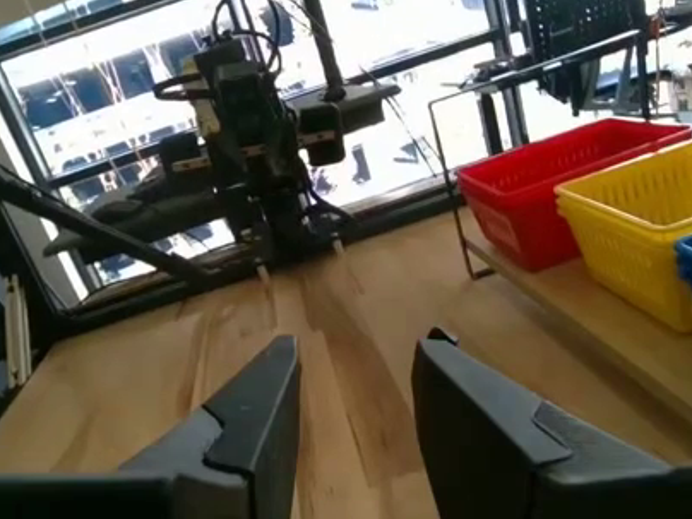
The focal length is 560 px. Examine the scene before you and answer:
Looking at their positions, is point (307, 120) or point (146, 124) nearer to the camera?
point (307, 120)

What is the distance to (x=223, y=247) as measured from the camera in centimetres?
87.2

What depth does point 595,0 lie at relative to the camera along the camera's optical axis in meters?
2.525

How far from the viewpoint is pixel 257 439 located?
0.064m

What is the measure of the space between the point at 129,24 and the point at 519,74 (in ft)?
7.647

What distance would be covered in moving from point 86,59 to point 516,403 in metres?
3.840

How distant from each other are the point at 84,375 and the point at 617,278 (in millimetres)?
541

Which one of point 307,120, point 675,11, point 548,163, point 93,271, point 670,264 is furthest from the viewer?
point 675,11

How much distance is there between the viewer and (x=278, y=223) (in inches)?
29.55

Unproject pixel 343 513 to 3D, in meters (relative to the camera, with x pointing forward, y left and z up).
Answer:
(0.326, 0.002, -0.150)

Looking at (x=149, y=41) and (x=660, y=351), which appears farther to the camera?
(x=149, y=41)

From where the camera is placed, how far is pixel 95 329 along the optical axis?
2.444ft

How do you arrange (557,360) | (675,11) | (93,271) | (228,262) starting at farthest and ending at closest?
(675,11)
(93,271)
(228,262)
(557,360)

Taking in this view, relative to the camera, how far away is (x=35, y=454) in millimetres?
477

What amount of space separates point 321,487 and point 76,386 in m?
0.368

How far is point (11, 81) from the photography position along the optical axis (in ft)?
10.791

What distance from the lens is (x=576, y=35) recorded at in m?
2.541

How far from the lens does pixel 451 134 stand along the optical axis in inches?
137.22

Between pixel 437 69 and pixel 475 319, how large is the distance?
134.82 inches

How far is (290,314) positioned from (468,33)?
3472mm

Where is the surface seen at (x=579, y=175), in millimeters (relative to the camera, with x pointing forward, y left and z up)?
(410, -167, 60)

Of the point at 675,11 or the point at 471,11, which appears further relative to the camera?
the point at 471,11

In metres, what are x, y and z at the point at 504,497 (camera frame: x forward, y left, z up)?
(0.069, -0.019, -0.029)
